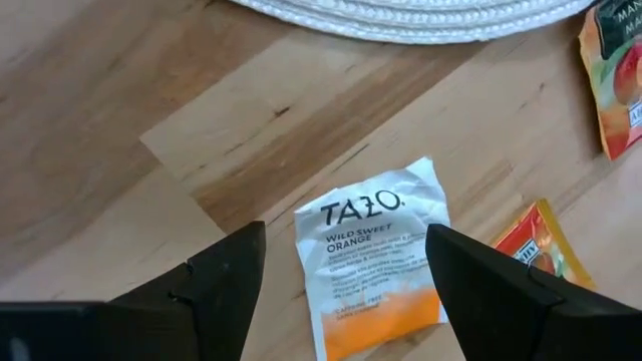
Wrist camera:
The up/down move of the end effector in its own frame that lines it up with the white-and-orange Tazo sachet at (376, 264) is 0.02 m down.
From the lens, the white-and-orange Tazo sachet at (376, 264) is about 0.13 m away.
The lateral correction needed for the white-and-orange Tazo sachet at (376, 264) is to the right.
